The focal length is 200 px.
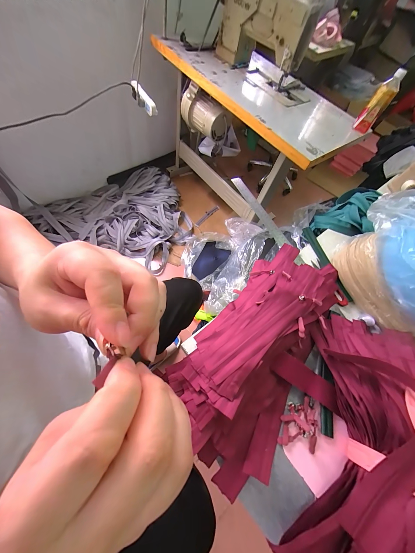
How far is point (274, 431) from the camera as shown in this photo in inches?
12.00

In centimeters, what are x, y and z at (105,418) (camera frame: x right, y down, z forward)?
(-4.6, 6.3, 8.8)

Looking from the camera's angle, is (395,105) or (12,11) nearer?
(12,11)

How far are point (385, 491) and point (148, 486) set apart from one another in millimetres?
325

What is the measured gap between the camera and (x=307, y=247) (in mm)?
483

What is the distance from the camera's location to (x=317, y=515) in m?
0.25

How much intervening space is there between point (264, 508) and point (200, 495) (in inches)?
11.41

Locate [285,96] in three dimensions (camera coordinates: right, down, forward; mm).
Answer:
(354, -816, 886)

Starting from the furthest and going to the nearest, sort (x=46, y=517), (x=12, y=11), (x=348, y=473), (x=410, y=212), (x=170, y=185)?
1. (x=170, y=185)
2. (x=12, y=11)
3. (x=410, y=212)
4. (x=348, y=473)
5. (x=46, y=517)

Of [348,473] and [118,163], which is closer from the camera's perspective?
[348,473]

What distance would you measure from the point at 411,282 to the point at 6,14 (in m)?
1.26

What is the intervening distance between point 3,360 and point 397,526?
47.3 cm

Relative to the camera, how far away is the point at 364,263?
38.6 centimetres

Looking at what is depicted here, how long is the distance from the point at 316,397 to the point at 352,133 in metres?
1.04

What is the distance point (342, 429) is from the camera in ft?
1.04

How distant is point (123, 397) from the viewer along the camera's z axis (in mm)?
94

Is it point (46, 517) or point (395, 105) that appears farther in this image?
point (395, 105)

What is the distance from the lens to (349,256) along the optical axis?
0.42 meters

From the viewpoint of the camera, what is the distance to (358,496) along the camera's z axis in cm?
24.1

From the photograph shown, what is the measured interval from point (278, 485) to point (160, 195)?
134.9cm

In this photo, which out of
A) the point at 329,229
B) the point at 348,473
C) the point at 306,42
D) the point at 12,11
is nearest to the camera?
the point at 348,473

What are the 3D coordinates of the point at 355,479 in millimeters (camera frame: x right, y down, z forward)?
(194, 266, 257)

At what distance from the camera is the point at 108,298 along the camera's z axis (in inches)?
4.56
